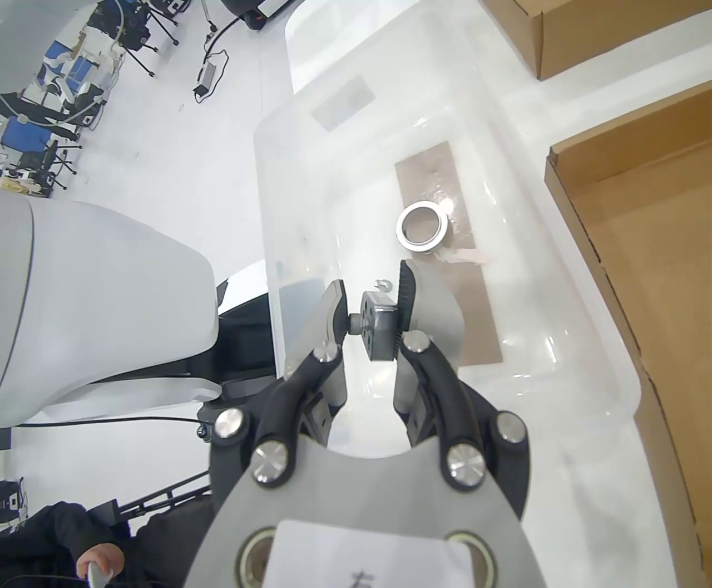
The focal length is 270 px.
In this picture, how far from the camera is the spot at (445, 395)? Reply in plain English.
That's 7.2 cm.
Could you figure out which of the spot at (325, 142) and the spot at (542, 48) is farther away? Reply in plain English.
Looks like the spot at (325, 142).
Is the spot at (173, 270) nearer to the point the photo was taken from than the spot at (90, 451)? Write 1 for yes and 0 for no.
1
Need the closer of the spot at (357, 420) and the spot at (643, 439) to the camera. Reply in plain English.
I'd say the spot at (643, 439).
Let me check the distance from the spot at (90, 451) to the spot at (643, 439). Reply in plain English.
Around 274.2 cm.
